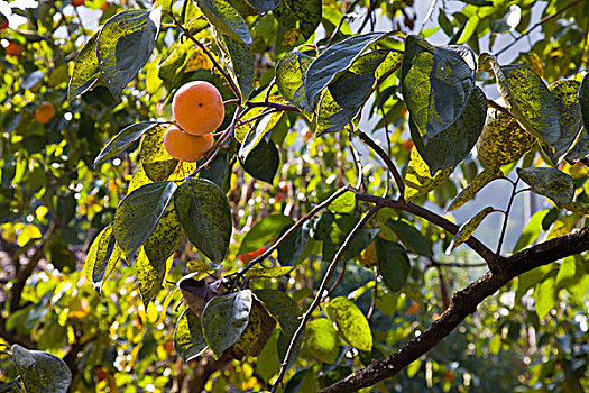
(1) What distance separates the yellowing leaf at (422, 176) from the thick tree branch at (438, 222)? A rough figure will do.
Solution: 23 centimeters
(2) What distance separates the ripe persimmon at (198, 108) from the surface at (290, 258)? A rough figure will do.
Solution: 54 centimeters
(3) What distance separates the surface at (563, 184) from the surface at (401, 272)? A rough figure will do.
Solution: 61 centimeters
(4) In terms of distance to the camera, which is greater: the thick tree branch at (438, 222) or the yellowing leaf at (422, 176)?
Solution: the thick tree branch
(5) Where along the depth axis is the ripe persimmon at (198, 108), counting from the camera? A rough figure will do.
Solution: 108 centimeters
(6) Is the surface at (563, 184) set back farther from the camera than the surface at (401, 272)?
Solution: no
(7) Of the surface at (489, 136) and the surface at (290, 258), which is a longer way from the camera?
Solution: the surface at (290, 258)
